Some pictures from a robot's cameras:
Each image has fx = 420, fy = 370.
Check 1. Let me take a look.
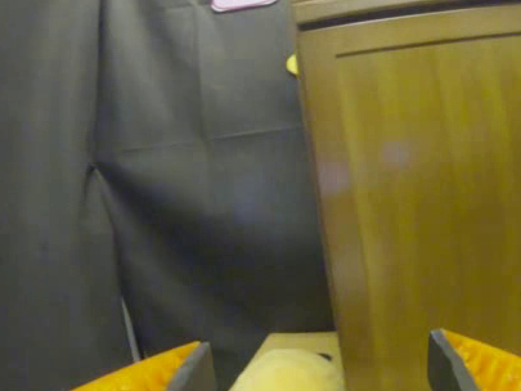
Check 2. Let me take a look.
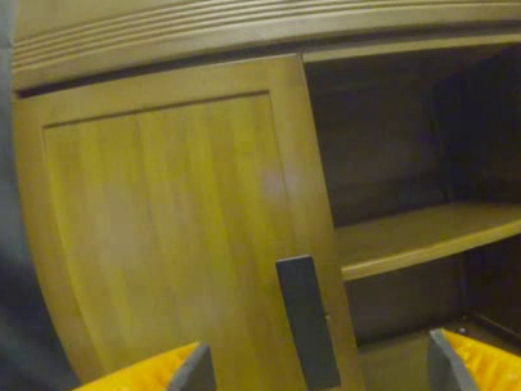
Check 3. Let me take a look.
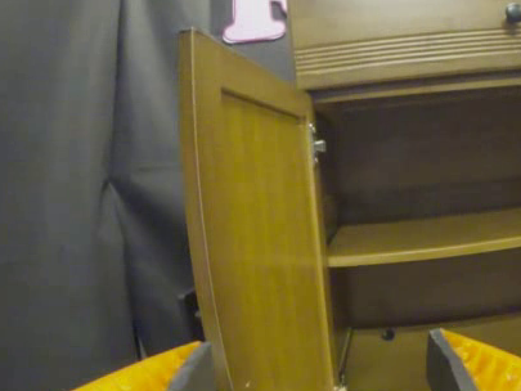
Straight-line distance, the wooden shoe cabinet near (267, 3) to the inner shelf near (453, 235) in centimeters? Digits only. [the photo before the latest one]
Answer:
33.7
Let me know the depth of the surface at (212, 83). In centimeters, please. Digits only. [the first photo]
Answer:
99.3
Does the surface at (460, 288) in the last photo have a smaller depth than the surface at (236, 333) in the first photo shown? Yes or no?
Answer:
yes
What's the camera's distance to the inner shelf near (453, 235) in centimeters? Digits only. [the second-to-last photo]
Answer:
40.6
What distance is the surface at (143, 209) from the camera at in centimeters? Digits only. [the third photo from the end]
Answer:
102.2
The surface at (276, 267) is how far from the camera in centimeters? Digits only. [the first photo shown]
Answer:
99.7
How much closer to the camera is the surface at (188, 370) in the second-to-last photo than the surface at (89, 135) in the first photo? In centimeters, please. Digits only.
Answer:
84.3
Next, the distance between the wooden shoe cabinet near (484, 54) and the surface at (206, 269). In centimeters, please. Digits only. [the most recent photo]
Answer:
45.0
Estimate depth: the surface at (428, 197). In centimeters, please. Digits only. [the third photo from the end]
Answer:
38.0
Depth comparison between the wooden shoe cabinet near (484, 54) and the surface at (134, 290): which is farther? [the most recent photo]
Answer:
surface at (134, 290)
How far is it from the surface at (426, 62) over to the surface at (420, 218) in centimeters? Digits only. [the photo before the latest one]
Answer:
25.1
